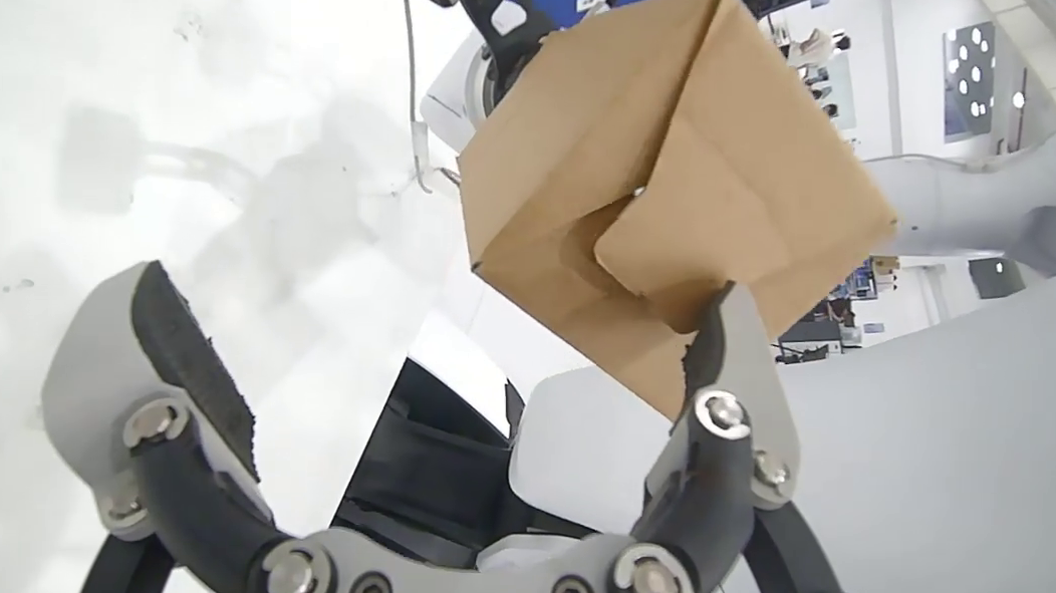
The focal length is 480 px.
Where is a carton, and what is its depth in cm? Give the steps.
Pixel: (675, 174)
Endpoints: (516, 302), (800, 79)
Apparent span = √((800 − 516)² + (302 − 79)²) = 361 px
Physical span ≈ 8.4 cm
Depth = focal length × physical span ÷ apparent span = 480 × 8.4 ÷ 361 = 11.2 cm
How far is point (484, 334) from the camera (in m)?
1.709
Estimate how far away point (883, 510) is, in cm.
30.0
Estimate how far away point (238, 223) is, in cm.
31.9
